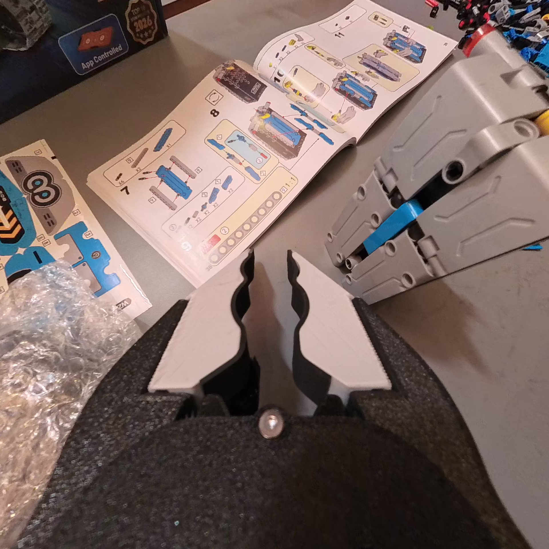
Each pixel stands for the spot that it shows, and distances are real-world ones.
Between point [405, 279] and point [377, 224], the distance is 29 millimetres.
Of point [483, 171] and point [411, 343], the camera is farther from point [411, 343].
Measured from the camera, the farther of point [377, 224] and point [414, 209] is point [377, 224].
